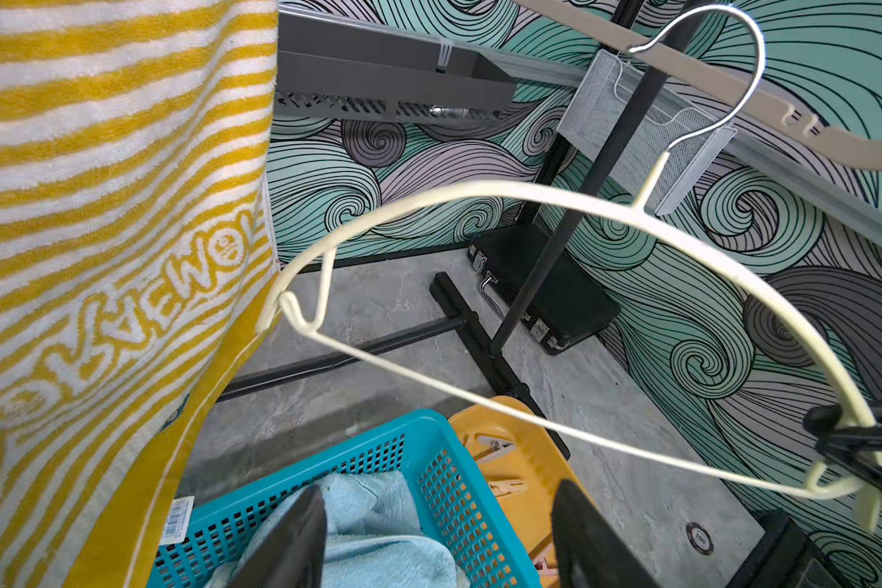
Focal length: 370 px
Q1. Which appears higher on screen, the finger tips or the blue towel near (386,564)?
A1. the finger tips

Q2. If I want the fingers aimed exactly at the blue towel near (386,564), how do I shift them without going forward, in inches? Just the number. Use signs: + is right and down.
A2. -2.0, 11.2

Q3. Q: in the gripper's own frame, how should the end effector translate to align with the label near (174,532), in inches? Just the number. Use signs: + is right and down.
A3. -8.9, 9.1

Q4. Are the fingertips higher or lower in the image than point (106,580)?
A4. higher

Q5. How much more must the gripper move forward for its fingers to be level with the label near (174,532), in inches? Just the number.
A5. 5.1

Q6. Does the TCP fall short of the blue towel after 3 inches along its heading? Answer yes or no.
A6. yes

